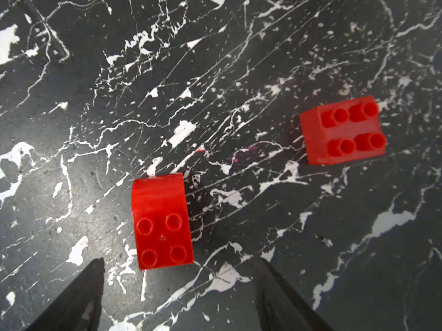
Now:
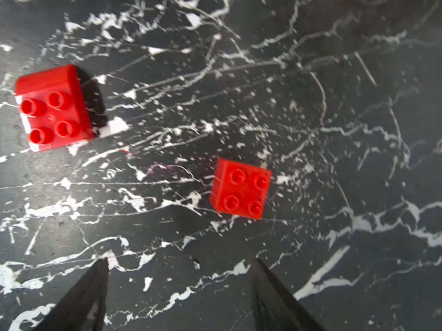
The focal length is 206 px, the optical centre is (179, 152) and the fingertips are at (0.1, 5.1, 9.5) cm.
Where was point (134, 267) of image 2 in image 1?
[258, 271]
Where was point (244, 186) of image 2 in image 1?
[351, 123]
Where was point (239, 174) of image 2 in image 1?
[342, 112]
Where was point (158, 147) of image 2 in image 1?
[232, 132]
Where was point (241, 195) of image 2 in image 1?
[353, 134]
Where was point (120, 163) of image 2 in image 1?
[201, 165]
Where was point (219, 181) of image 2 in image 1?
[313, 135]
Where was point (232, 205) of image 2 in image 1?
[348, 148]
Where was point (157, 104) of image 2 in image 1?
[215, 90]
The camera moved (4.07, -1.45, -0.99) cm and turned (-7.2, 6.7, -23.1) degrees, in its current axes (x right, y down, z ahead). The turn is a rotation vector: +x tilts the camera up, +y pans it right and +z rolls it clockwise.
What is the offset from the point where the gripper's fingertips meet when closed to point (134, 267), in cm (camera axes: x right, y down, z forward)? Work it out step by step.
Same point in image 1: (258, 271)
Lens distortion: small
With the camera's turn undone = (258, 271) rotated by (7.2, -6.7, 23.1) degrees = (185, 251)
Shift in x = 185 - 134 = 51 px
Pixels from centre = 185 - 179 = 6 px
Depth = (focal length * move right - pixels from centre * move ahead) / shift = (206 * 4.07 - 6 * (-0.99)) / 51 = (838.42 - (-5.94)) / 51 = 844.36 / 51 = 16.6 cm
Right of the camera ~ -3.6 cm
Down from the camera ~ 8.6 cm
From the fingertips = (right, down, depth) - fingertips = (-3.6, 8.6, 16.6) - (0.1, 5.1, 9.5) = (-3.7, 3.5, 7.1) cm
Is that point where the fingertips would close? no
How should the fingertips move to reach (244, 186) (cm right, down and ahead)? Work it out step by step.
Same point in image 1: (351, 123)
Lens distortion: small
With the camera's turn undone = (351, 123) rotated by (7.2, -6.7, 23.1) degrees = (317, 161)
Shift in x = 317 - 244 = 73 px
Pixels from centre = 317 - 179 = 138 px
Depth = (focal length * move right - pixels from centre * move ahead) / shift = (206 * 4.07 - 138 * (-0.99)) / 73 = (838.42 - (-136.62)) / 73 = 975.04 / 73 = 13.4 cm
Right of the camera = (x - centre x) * depth / focal length = (244 - 179) * 13.4 / 206 = 4.2 cm
Down from the camera = (y - centre y) * depth / focal length = (186 - 152) * 13.4 / 206 = 2.2 cm
From the fingertips = (right, down, depth) - fingertips = (4.2, 2.2, 13.4) - (0.1, 5.1, 9.5) = (4.1, -2.9, 3.9) cm
Is that point where the fingertips would close? no
